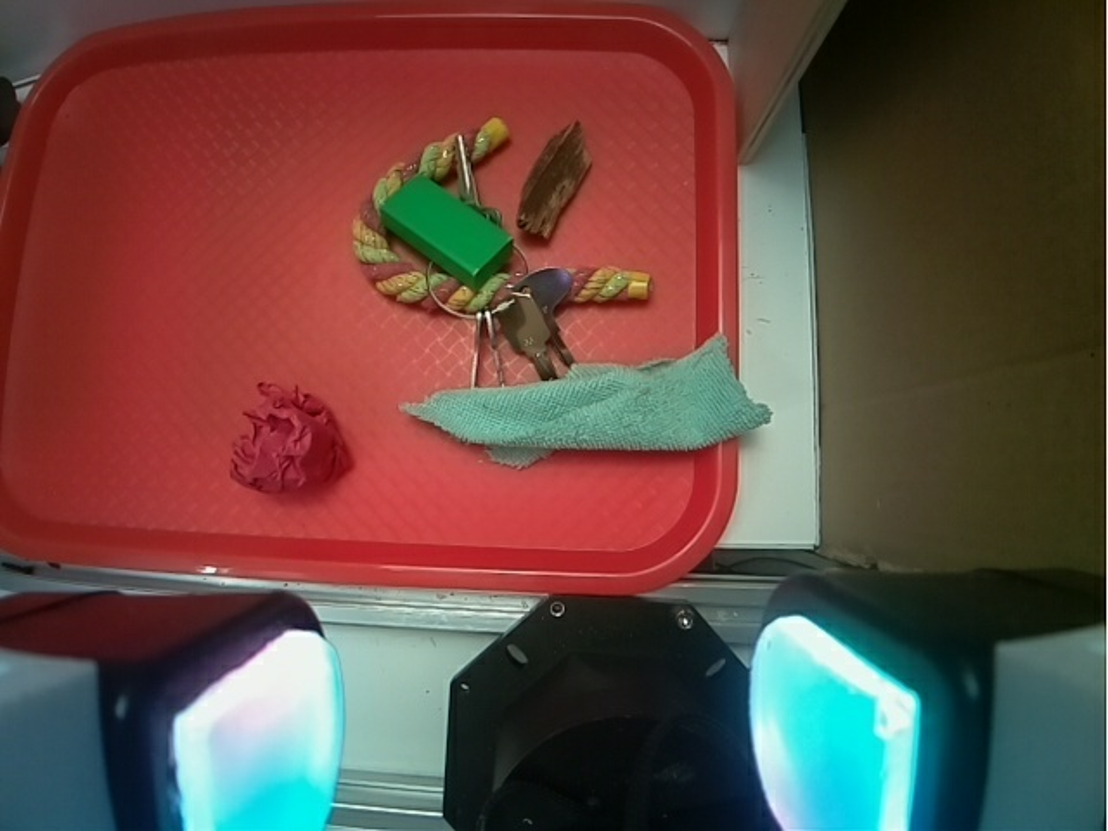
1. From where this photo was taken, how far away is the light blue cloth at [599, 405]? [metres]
0.27 m
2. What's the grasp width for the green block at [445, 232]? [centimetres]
3 cm
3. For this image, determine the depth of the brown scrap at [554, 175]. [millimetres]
288 mm
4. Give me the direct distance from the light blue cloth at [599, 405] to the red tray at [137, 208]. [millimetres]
275 mm
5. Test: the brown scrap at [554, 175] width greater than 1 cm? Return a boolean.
true
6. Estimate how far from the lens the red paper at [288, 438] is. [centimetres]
26 cm
